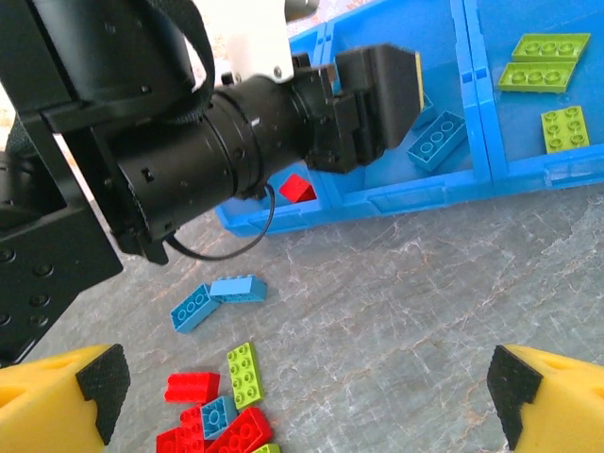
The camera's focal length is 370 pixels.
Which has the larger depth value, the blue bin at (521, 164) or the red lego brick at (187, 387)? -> The red lego brick is the farther one.
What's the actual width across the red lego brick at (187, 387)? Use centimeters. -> Around 3.1 centimeters, I'd say.
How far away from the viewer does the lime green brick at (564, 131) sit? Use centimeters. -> Approximately 33.4 centimeters.
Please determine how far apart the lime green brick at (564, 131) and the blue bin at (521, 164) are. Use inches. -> 2.9 inches or so.
